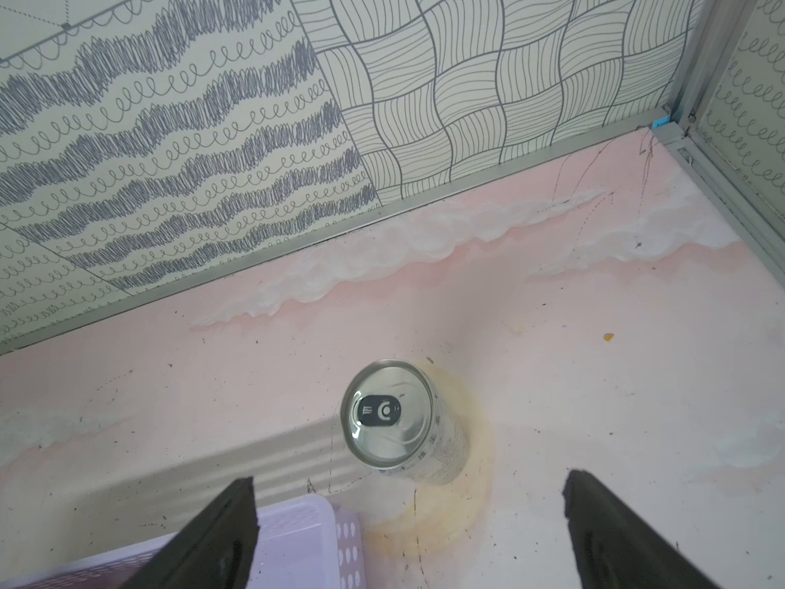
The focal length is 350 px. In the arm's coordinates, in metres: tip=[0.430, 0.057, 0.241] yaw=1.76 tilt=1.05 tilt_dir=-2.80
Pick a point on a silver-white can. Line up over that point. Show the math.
Silver-white can: at (404, 434)
Going straight down, the gripper lands at: (481, 521)
Offset right in the picture ≈ -0.023 m
Offset up in the picture ≈ 0.032 m
Picture right, in the arm's axes = (cos(yaw), sin(yaw)) = (cos(1.76), sin(1.76)) = (-0.188, 0.982)
Picture up, in the arm's axes = (-sin(yaw), cos(yaw)) = (-0.982, -0.188)
Move = offset right × picture right + offset up × picture up = -0.023 × (-0.188, 0.982) + 0.032 × (-0.982, -0.188) = (-0.027, -0.029) m
New position = tip + move = (0.430, 0.057) + (-0.027, -0.029) = (0.403, 0.028) m
Length of the move = √((-0.027)² + (-0.029)²) = 0.040 m
Already lined up (within 0.02 m)? 0.040 ≥ 0.02, so no
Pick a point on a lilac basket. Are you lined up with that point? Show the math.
Lilac basket: at (307, 568)
Going straight down, the gripper lands at: (481, 521)
Offset right in the picture ≈ -0.147 m
Offset up in the picture ≈ -0.032 m
Picture right, in the arm's axes = (cos(yaw), sin(yaw)) = (cos(1.76), sin(1.76)) = (-0.188, 0.982)
Picture up, in the arm's axes = (-sin(yaw), cos(yaw)) = (-0.982, -0.188)
Move = offset right × picture right + offset up × picture up = -0.147 × (-0.188, 0.982) + (-0.032) × (-0.982, -0.188) = (0.059, -0.138) m
New position = tip + move = (0.430, 0.057) + (0.059, -0.138) = (0.489, -0.081) m
Length of the move = √(0.059² + (-0.138)²) = 0.150 m
Lined up (within 0.02 m)? 0.150 ≥ 0.02, so no
